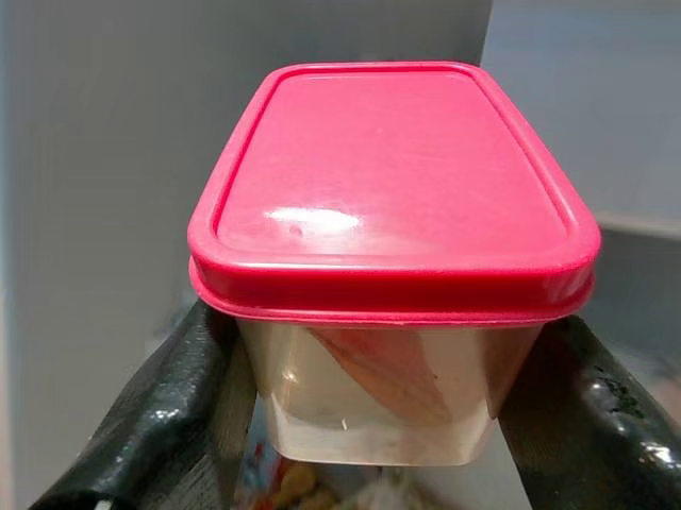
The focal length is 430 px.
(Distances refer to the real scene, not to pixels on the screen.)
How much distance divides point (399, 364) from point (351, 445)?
0.102 feet

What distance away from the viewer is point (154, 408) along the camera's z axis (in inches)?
2.22

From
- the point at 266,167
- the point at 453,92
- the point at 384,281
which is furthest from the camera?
the point at 453,92

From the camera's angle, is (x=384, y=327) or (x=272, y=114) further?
(x=272, y=114)

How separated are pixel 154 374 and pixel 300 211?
1.26 inches

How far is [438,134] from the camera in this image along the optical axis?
0.286ft

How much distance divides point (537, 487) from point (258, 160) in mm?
76

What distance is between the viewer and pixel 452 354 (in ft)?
0.231

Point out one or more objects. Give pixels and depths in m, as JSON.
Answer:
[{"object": "tub", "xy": [395, 191], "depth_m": 0.073}]

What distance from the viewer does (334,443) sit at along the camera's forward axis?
0.093 meters

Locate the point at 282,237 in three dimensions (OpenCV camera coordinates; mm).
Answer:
(-9, -2, 63)

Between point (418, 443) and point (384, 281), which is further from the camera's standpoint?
point (418, 443)

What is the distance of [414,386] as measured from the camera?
7.7cm

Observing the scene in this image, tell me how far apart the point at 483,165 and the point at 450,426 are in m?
0.051

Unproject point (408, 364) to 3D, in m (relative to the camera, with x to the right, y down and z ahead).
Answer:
(0.011, 0.020, 0.073)

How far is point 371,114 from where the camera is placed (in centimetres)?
9.5

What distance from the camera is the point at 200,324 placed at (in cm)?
6.6

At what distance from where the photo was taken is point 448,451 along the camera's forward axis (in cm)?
8.9
